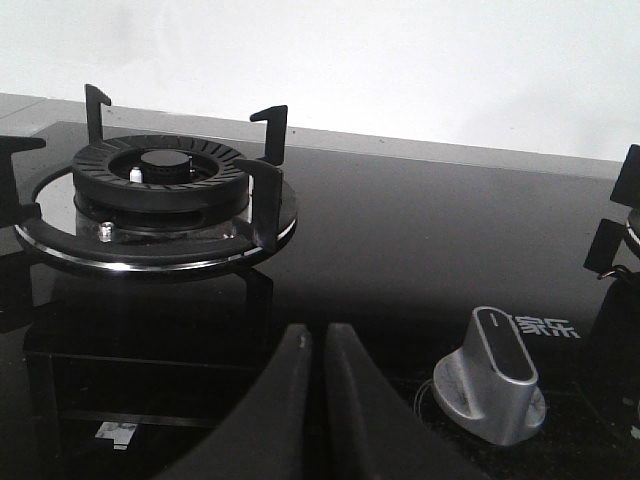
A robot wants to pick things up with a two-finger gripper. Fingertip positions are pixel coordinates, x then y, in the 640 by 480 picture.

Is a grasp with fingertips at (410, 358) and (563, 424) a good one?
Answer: Yes

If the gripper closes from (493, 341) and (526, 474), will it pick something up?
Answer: Yes

